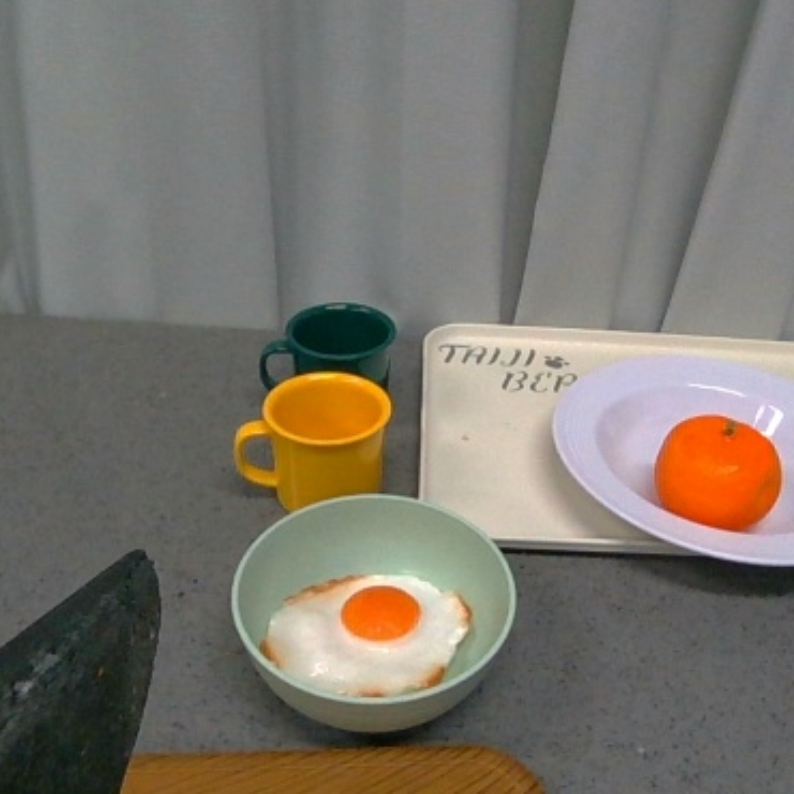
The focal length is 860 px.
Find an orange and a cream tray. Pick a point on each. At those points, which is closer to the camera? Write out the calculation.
Orange: pixel (719, 477), depth ≈ 50.8 cm
Cream tray: pixel (496, 380), depth ≈ 67.8 cm
Compare the depths: 50.8 < 67.8
Answer: orange
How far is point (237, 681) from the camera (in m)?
0.426
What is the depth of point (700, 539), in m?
0.492
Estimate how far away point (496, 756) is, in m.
0.384
